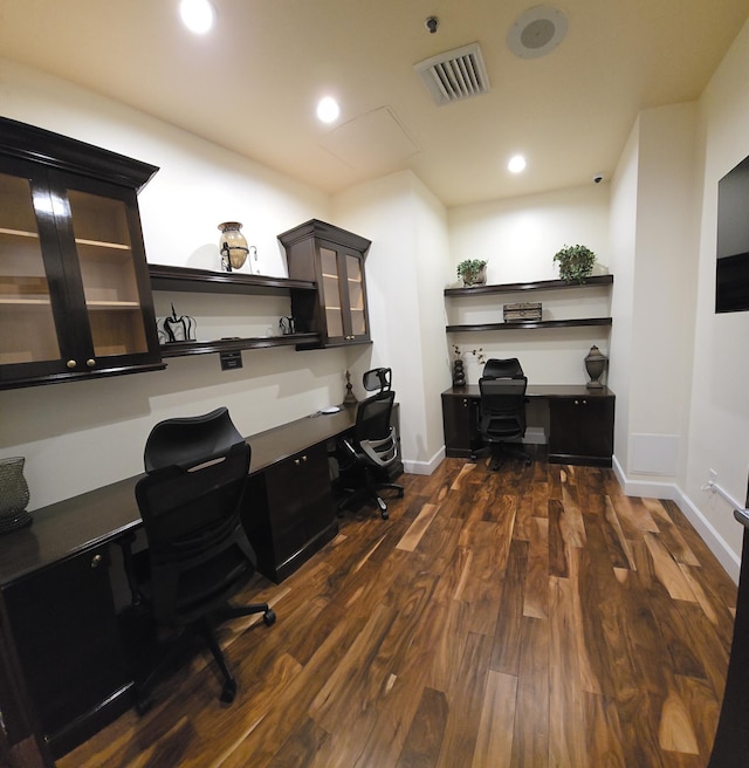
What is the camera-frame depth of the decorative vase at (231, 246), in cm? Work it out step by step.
Edges: (227, 221), (238, 270)
Real span parallel to the image plane: about 36.2 cm
Span in pixels = sqrt((238 - 227)^2 + (270 - 221)^2) = 50 px
Focal length: about 340 px
Depth = focal length * real span / span in pixels = 340 * 36.2 / 50 = 246.2 cm
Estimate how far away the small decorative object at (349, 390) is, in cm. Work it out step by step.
Edges: (349, 370), (346, 405)
Real span parallel to the image plane: about 39.2 cm
Span in pixels = sqrt((349 - 346)^2 + (405 - 370)^2) = 35 px
Depth = focal length * real span / span in pixels = 340 * 39.2 / 35 = 380.8 cm
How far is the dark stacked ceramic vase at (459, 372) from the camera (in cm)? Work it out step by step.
Edges: (457, 357), (459, 387)
Real span parallel to the image plane: about 39.5 cm
Span in pixels = sqrt((459 - 457)^2 + (387 - 357)^2) = 30 px
Depth = focal length * real span / span in pixels = 340 * 39.5 / 30 = 447.7 cm
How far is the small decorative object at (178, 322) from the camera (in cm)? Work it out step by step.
Edges: (171, 303), (171, 343)
Real span parallel to the image plane: about 26.7 cm
Span in pixels = 343 - 303 = 40 px
Depth = focal length * real span / span in pixels = 340 * 26.7 / 40 = 226.9 cm
